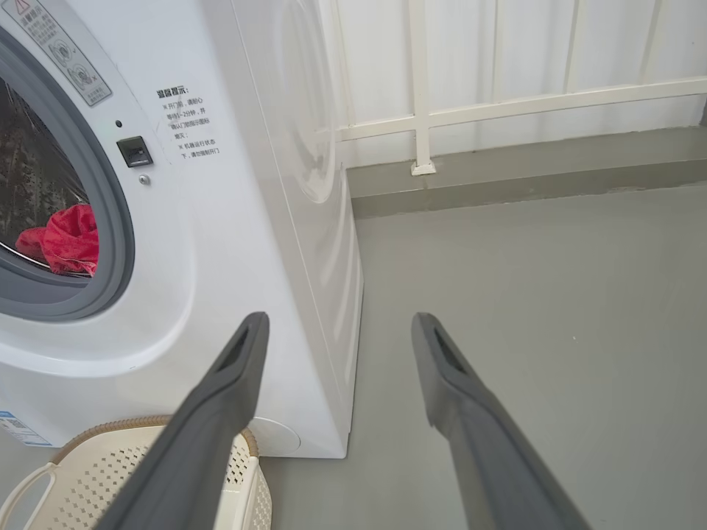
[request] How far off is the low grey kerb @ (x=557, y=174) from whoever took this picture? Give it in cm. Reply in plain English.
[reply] The distance from the camera to the low grey kerb @ (x=557, y=174) is 105.6 cm.
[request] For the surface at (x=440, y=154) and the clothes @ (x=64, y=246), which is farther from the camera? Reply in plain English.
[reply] Looking at the surface at (x=440, y=154) and the clothes @ (x=64, y=246), the one further back is the surface at (x=440, y=154).
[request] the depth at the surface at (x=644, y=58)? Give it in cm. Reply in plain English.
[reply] By my estimate, the surface at (x=644, y=58) is 103.3 cm from the camera.
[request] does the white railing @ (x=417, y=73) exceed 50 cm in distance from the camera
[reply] Yes
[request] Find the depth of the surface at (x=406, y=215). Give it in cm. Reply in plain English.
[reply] The range from the camera to the surface at (x=406, y=215) is 115.2 cm.
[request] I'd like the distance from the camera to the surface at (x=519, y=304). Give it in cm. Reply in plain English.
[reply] Along the camera's viewing axis, the surface at (x=519, y=304) is 74.8 cm out.
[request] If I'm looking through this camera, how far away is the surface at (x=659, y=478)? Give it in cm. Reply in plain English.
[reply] The z-distance from the camera to the surface at (x=659, y=478) is 44.4 cm.
